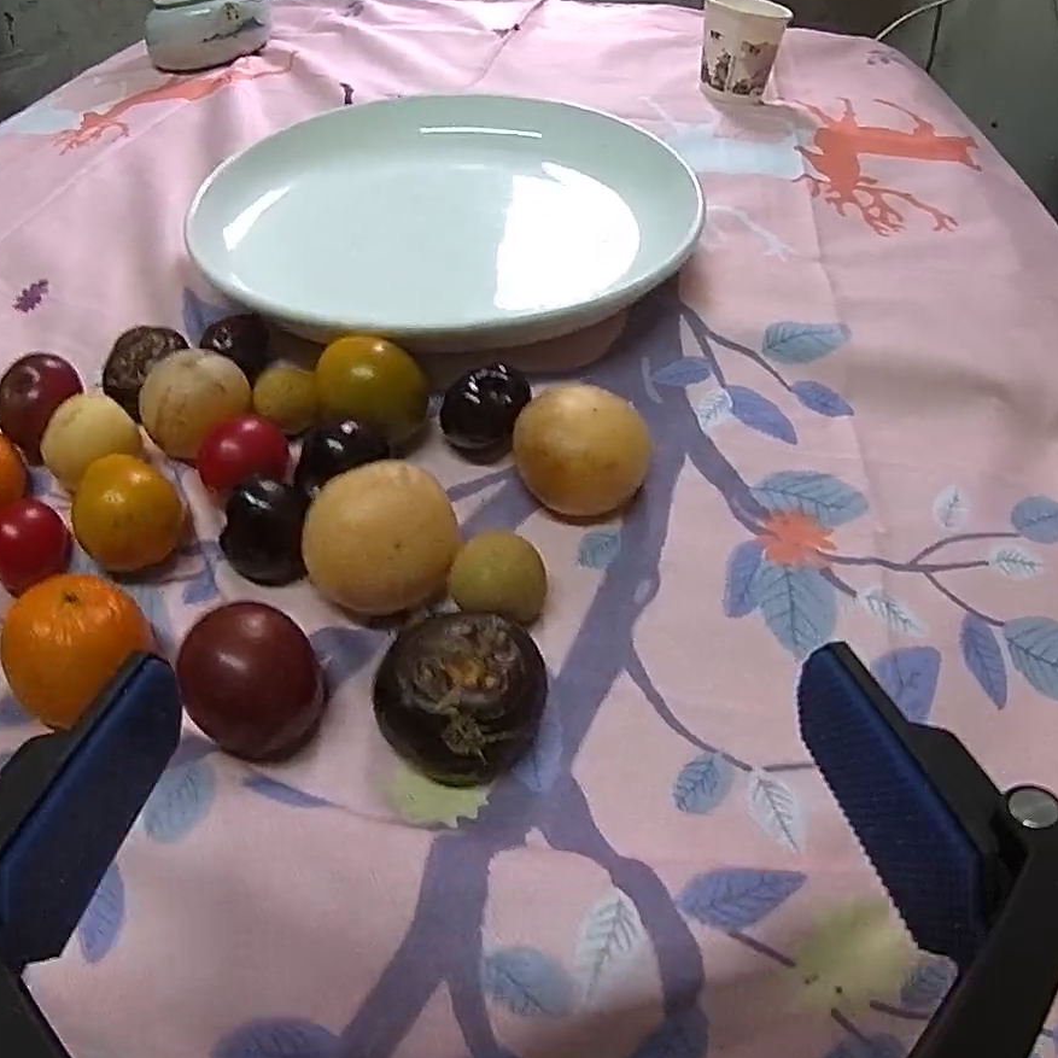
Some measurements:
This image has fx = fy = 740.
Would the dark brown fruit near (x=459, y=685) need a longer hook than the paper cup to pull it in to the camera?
No.
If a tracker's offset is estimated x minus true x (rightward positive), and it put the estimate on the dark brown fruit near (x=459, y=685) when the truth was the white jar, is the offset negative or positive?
Positive.
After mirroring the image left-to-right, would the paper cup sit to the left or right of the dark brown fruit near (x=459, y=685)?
Left.
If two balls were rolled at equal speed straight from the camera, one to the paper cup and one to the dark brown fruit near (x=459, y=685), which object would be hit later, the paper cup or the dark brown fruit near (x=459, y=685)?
The paper cup.
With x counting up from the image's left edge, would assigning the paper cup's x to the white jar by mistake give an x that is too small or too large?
Too large.
